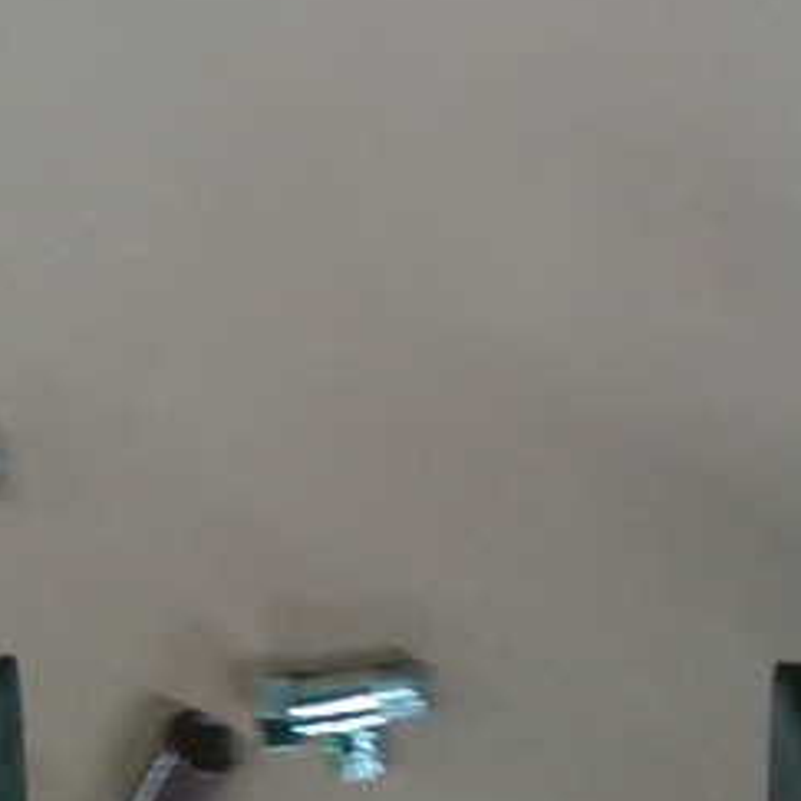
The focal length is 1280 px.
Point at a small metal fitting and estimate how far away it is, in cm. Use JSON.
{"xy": [337, 707], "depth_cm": 45.0}
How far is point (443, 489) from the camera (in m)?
0.45
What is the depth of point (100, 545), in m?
0.46
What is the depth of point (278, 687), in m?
0.46
